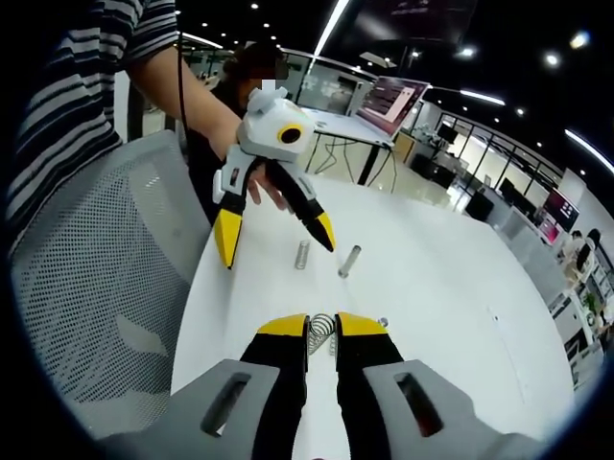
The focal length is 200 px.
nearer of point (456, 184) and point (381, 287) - point (381, 287)
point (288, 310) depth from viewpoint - 0.235 m
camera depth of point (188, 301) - 0.199 m
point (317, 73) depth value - 4.317 m
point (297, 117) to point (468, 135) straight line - 6.184 m
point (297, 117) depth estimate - 0.190 m
